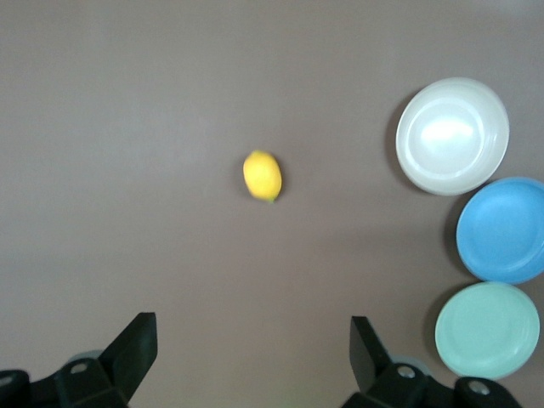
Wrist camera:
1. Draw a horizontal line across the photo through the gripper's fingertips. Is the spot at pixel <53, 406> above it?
No.
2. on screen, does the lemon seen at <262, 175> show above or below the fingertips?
Above.
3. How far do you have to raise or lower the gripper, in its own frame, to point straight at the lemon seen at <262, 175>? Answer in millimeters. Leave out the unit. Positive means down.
-82
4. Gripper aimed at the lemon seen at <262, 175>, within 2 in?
No.
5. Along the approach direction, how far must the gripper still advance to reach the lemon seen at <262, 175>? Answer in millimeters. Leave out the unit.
400
